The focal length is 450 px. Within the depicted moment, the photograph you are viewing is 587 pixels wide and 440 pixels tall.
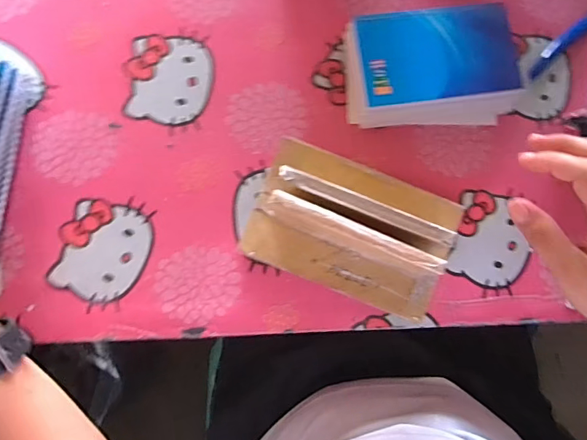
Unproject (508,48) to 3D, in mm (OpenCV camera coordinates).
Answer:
(180, -144, 364)

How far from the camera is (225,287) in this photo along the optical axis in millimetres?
372

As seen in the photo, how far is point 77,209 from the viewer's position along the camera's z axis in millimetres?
380

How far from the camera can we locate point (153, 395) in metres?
1.10

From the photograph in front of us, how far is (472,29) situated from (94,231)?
1.162ft

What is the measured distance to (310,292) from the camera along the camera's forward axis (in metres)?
0.37

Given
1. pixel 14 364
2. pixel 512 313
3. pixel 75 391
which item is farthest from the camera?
pixel 75 391

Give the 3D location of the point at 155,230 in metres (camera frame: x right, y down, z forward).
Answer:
(-0.113, 0.009, 0.380)

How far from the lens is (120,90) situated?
0.40 metres

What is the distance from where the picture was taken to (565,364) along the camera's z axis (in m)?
0.45

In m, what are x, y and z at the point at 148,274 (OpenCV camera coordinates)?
(-0.117, 0.044, 0.375)

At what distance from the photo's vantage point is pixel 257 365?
0.45 m

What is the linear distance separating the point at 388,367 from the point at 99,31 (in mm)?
406

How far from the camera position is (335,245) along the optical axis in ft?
1.19

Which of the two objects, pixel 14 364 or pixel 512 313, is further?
pixel 512 313

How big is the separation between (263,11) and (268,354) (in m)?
0.32

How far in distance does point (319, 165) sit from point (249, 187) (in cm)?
6.3

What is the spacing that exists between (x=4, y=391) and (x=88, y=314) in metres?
0.10

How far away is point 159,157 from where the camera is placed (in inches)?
15.28

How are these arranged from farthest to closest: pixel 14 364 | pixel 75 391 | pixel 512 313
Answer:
pixel 75 391 > pixel 512 313 > pixel 14 364

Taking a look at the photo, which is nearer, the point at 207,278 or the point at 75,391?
the point at 207,278

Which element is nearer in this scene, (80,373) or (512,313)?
(512,313)

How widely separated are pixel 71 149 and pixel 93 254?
9.1 cm
